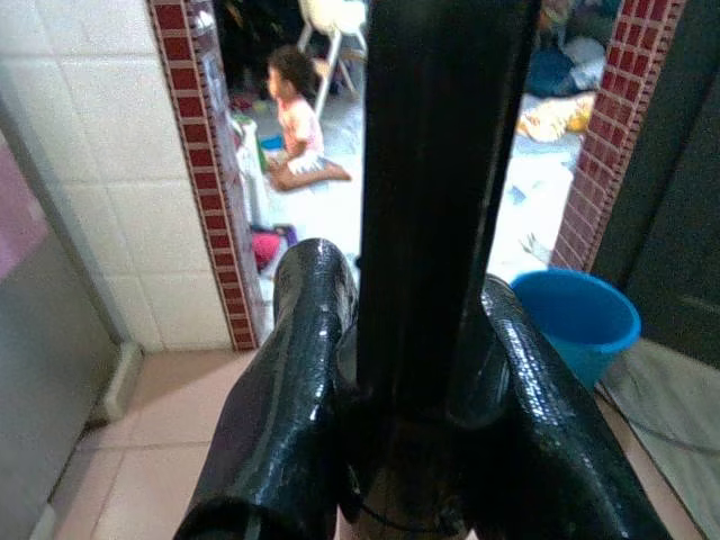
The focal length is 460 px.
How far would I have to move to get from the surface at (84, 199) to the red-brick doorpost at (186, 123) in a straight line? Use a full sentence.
The distance separating the surface at (84, 199) and the red-brick doorpost at (186, 123) is roughly 0.30 metres.
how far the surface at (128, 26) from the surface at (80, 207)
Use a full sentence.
The 3D distance between the surface at (128, 26) and the surface at (80, 207) comes to 0.41 metres.
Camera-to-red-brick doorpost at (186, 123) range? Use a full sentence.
The distance between the lens and the red-brick doorpost at (186, 123) is 0.88 metres.
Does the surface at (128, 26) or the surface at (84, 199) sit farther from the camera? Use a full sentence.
As for the surface at (128, 26) and the surface at (84, 199), the farther away is the surface at (84, 199).
